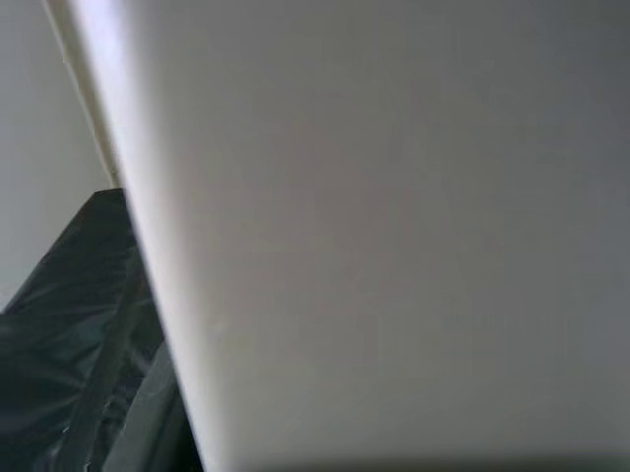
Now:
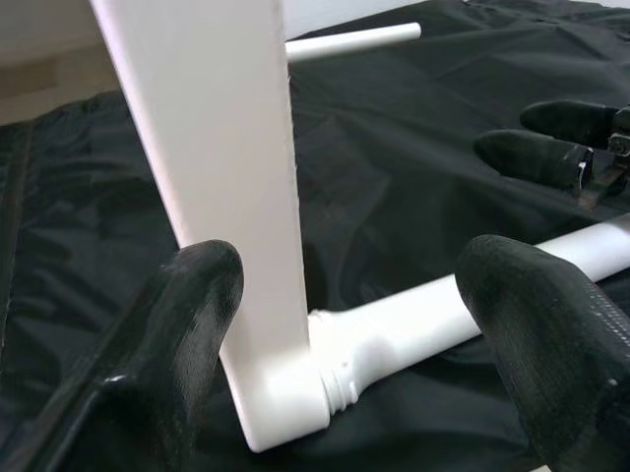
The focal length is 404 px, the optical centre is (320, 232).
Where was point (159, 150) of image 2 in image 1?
moved
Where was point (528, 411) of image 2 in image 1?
on the gripper
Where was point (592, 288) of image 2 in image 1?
on the gripper
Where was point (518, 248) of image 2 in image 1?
on the gripper
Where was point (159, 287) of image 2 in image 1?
on the gripper
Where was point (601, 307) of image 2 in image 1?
on the gripper
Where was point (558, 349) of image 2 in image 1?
on the gripper
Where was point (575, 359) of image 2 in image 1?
on the gripper
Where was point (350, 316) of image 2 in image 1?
out of view
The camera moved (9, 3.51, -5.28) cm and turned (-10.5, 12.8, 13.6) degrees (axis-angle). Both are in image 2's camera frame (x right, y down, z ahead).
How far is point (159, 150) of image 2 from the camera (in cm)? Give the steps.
Match in image 1: it moved, so can't triangulate
Estimated depth: about 11.0 cm
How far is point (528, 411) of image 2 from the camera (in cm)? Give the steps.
Match in image 1: it moves with the camera, so can't triangulate
Estimated depth: about 7.3 cm
